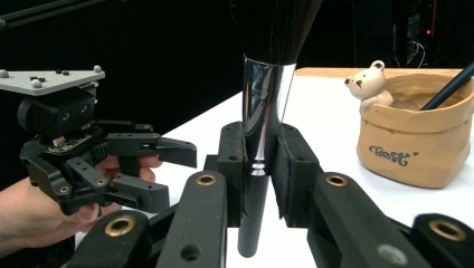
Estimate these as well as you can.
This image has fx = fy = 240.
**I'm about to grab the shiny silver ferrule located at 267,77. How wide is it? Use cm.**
1.4 cm

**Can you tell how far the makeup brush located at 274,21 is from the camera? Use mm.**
It's 65 mm away.

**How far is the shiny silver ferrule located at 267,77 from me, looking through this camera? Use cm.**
7.6 cm from the camera.

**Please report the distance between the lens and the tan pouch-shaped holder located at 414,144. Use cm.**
Roughly 18.5 cm from the viewpoint.

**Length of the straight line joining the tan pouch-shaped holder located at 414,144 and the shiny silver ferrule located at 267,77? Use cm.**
Best guess: 17.0 cm.

